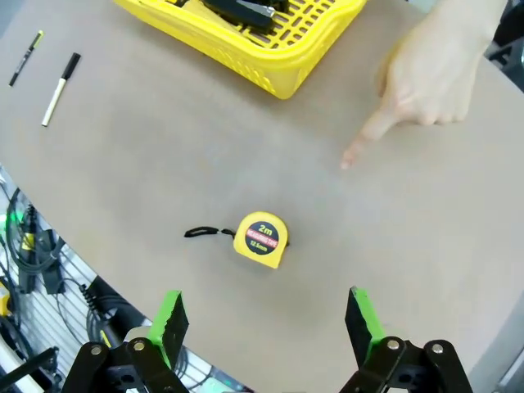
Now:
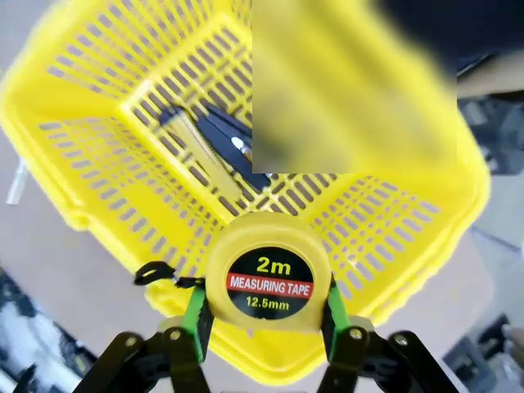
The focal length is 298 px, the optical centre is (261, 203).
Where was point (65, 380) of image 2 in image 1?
hidden
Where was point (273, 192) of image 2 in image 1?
[281, 40]
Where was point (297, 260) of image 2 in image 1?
moved
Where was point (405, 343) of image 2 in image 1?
on the gripper
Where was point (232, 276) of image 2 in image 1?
moved
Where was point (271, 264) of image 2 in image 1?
moved
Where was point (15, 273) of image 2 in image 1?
[37, 200]
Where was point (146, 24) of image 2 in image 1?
out of view
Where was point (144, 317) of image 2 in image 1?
[163, 207]
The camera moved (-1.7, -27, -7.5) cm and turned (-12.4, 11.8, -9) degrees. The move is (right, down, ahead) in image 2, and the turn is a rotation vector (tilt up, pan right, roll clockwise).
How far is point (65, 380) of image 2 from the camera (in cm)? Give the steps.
In image 1: hidden, so can't triangulate
Depth ≈ 59.8 cm
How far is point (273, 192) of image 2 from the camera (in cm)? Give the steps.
In image 1: (281, 40)
Lens distortion: too large to triangulate
Depth ≈ 37.4 cm
